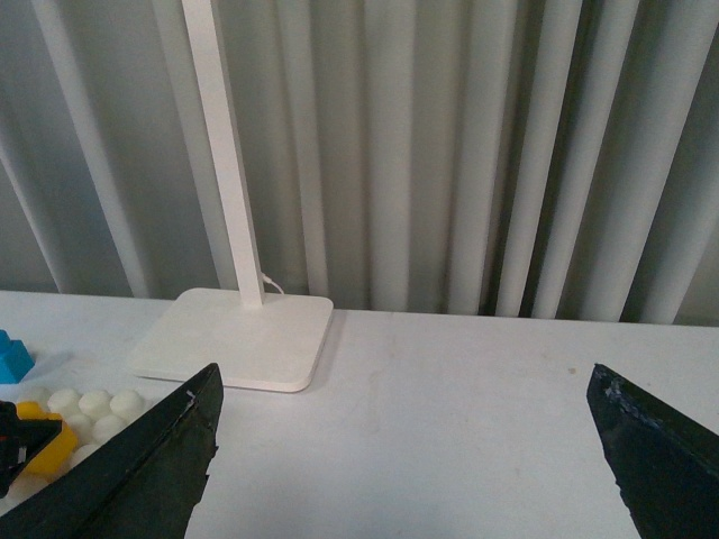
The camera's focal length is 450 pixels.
Between pixel x=512, y=144 and pixel x=156, y=228, the object deeper in the scene is pixel x=156, y=228.
The camera sees pixel x=247, y=149 at a depth of 21.6 in.
Depth-wise, of pixel x=542, y=81 and pixel x=305, y=174, the nearer is pixel x=542, y=81.
Pixel x=246, y=353 appears at a camera distance of 18.6 in.
